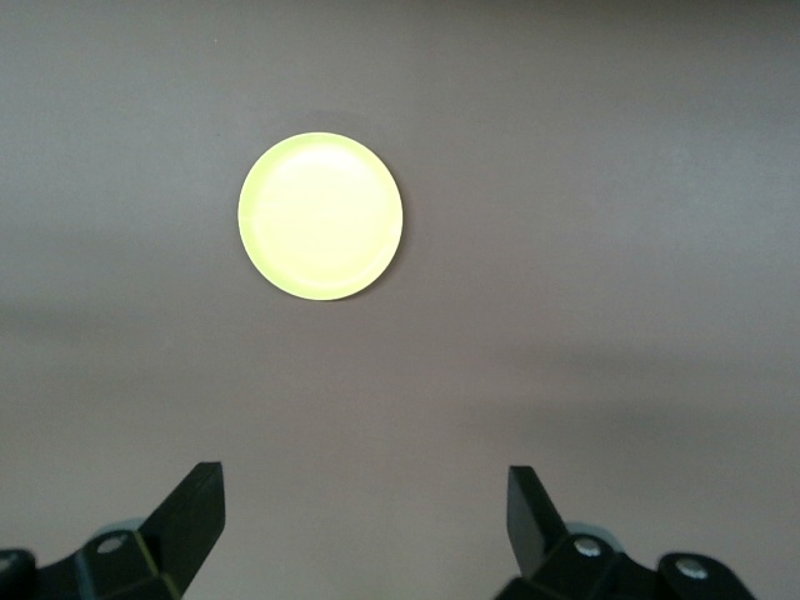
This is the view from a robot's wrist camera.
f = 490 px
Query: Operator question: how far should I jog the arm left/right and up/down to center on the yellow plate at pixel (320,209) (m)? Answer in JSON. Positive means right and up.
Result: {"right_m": -0.079, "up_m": 0.119}
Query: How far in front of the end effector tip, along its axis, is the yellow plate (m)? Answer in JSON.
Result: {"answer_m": 0.405}
